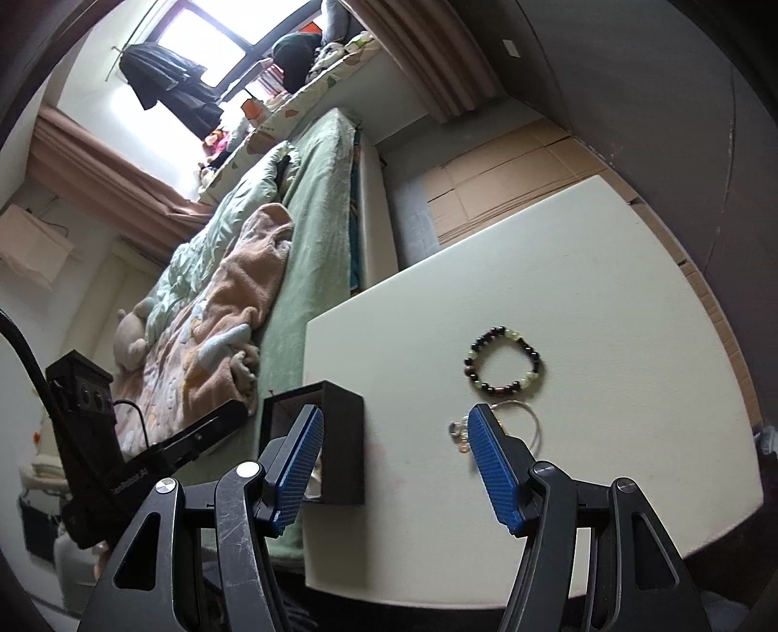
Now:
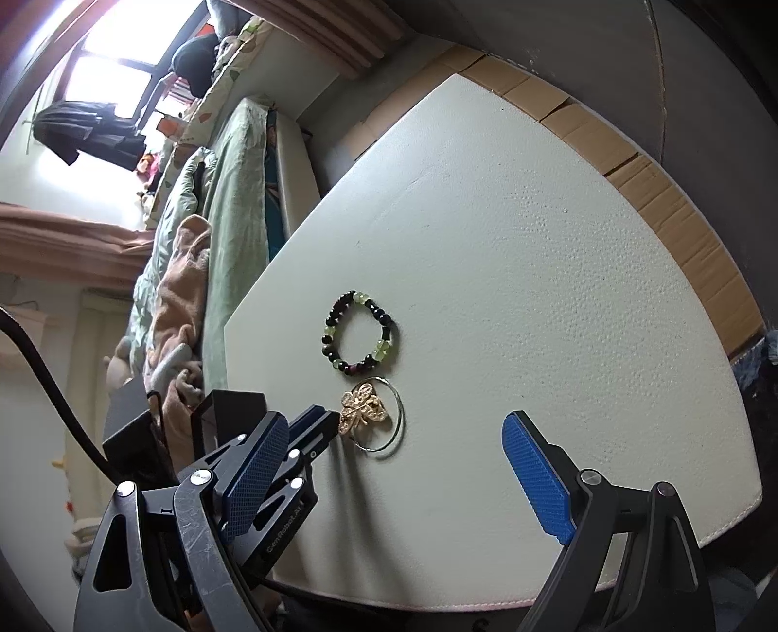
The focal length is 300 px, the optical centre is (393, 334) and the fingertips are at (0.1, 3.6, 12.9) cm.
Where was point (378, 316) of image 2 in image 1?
[530, 353]
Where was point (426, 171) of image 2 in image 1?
[577, 250]
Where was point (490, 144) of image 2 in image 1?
[629, 248]
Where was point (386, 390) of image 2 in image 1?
[524, 413]
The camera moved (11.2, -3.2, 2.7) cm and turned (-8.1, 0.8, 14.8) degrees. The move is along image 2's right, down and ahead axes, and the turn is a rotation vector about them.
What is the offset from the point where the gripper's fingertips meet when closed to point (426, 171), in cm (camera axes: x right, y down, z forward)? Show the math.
In image 1: (577, 250)
Lens distortion: too large to triangulate
Estimated depth ≈ 19.0 cm
Right of the camera ≈ 2.4 cm
Down from the camera ≈ -11.6 cm
From the fingertips = (right, down, depth) - fingertips = (2.4, -11.6, 19.0) - (0.1, 3.6, 12.9) = (2.3, -15.2, 6.1) cm
Would the fingertips close on that exact spot? no
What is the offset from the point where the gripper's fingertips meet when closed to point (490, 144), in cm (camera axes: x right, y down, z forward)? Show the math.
In image 1: (629, 248)
Lens distortion: too large to triangulate
Estimated depth ≈ 15.7 cm
Right of the camera ≈ 6.2 cm
Down from the camera ≈ -12.2 cm
From the fingertips = (right, down, depth) - fingertips = (6.2, -12.2, 15.7) - (0.1, 3.6, 12.9) = (6.1, -15.8, 2.8) cm
Would the fingertips close on that exact spot? no
